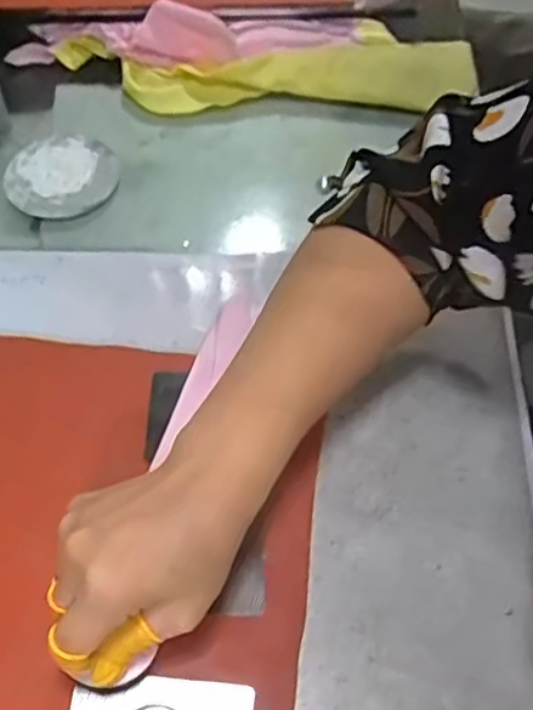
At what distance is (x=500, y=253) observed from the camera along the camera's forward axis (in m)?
0.320

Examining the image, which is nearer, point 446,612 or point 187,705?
point 187,705

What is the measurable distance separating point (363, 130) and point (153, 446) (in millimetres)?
328

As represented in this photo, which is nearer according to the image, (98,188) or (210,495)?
(210,495)

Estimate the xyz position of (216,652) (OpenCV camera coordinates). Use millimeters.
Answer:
(-24, 148, 321)

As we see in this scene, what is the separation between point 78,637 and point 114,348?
0.695ft

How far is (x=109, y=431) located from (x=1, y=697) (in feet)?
0.517

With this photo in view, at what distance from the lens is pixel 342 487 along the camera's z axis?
393 mm

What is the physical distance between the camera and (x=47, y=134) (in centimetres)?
57.2

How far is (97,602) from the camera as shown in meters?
0.258

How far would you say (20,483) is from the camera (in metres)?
0.378

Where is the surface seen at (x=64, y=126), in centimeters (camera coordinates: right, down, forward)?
(-16.6, -18.2, 58.0)

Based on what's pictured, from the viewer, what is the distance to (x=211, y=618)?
1.088 feet

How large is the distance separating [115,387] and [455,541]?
0.214m

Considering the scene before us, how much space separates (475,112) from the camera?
1.127ft

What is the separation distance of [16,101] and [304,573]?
0.478m

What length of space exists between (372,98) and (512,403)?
0.294 m

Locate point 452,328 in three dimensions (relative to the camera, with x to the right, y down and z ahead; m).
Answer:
(0.112, -0.013, 0.446)

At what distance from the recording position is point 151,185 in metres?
0.536

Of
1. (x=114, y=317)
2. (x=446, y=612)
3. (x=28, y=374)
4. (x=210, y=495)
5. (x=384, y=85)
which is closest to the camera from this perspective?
(x=210, y=495)

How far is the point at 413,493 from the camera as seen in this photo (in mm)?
392

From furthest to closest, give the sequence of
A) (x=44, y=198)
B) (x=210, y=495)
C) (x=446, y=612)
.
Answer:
(x=44, y=198) > (x=446, y=612) > (x=210, y=495)

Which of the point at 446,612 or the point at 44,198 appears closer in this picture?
the point at 446,612
